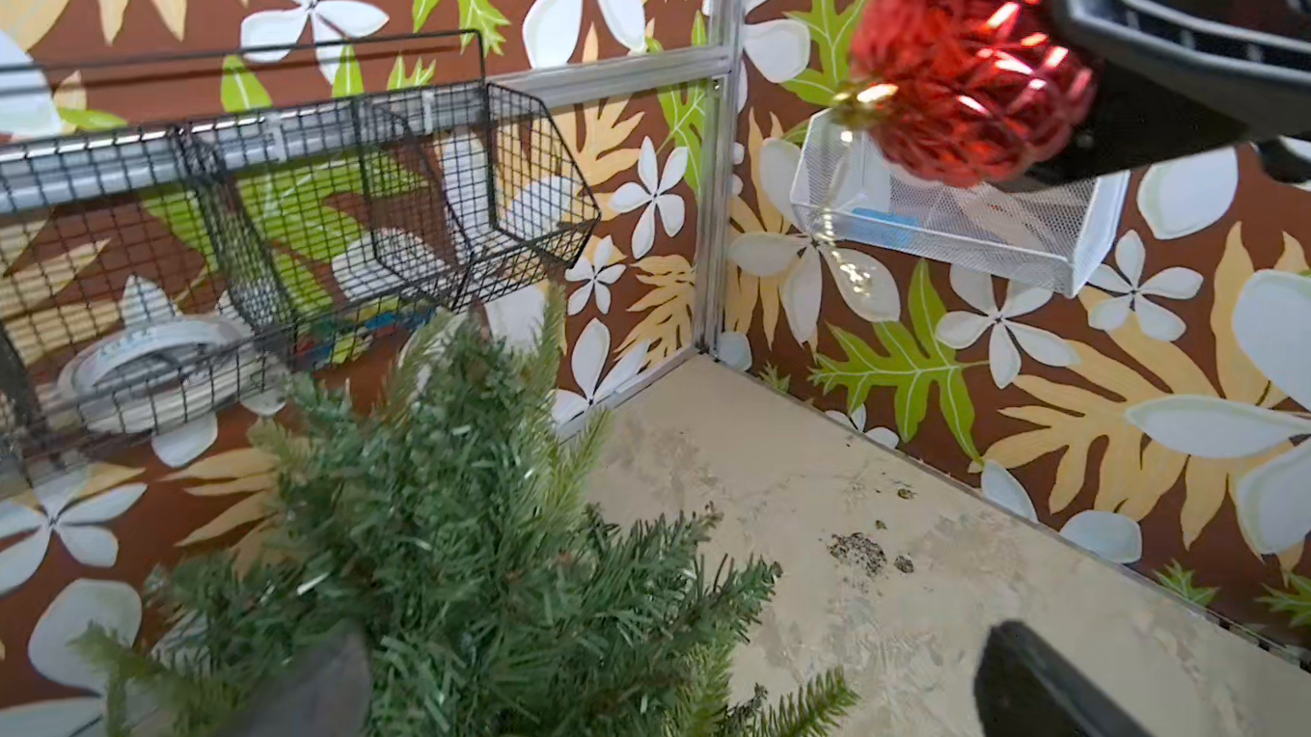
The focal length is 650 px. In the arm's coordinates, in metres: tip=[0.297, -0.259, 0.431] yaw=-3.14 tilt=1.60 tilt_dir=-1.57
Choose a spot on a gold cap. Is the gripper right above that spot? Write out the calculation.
Gold cap: pixel (861, 98)
Where the gripper would land: below the image
Offset right in the image ≈ 0.038 m
Offset up in the image ≈ 0.083 m
Image right, in the arm's axes = (cos(yaw), sin(yaw)) = (cos(-3.14), sin(-3.14)) = (-1.000, -0.002)
Image up, in the arm's axes = (-sin(yaw), cos(yaw)) = (0.002, -1.000)
Move = offset right · image right + offset up · image up = 0.038 · (-1.000, -0.002) + 0.083 · (0.002, -1.000) = (-0.038, -0.083) m
Goal = tip + move = (0.297, -0.259) + (-0.038, -0.083) = (0.259, -0.342) m
Length of the move = √((-0.038)² + (-0.083)²) = 0.091 m
Lined up (within 0.02 m)? 0.091 ≥ 0.02, so no
